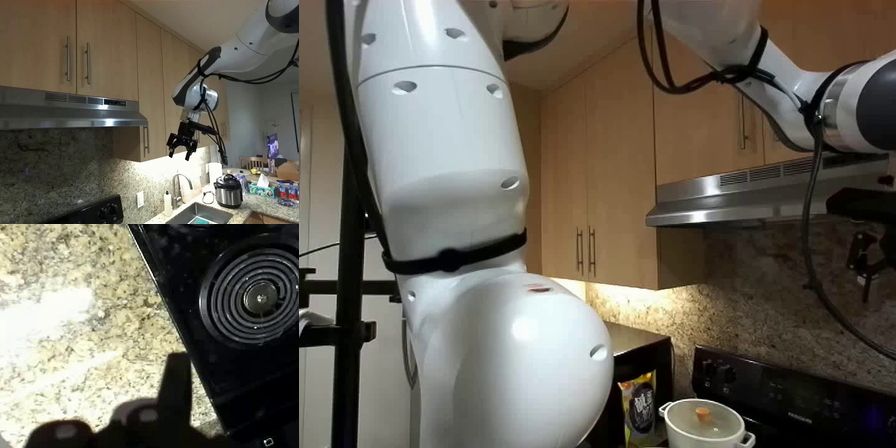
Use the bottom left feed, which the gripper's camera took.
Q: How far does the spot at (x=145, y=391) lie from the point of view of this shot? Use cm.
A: Depth: 95.6cm.
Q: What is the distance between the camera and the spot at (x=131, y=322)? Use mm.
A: 875mm.
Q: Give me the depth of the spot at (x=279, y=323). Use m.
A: Depth: 0.855m.
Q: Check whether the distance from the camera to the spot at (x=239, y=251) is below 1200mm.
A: Yes
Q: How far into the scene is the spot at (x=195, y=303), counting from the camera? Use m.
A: I'd say 0.813m.
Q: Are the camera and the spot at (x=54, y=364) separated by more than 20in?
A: Yes
